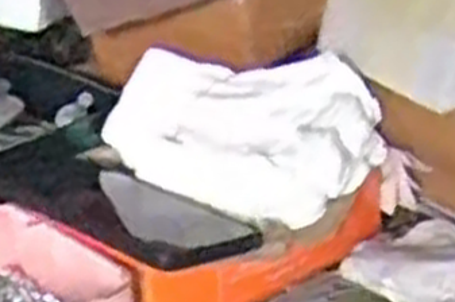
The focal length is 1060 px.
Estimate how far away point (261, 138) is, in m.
0.595
